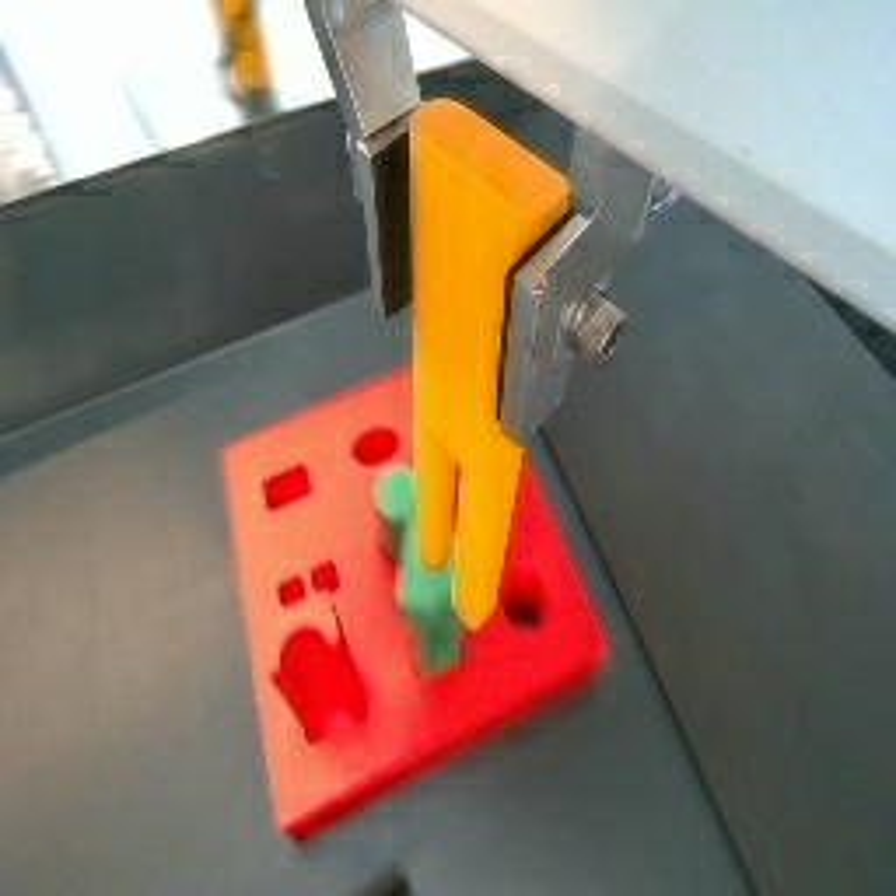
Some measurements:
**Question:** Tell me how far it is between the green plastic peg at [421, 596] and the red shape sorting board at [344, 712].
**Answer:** They're about 11.2 centimeters apart.

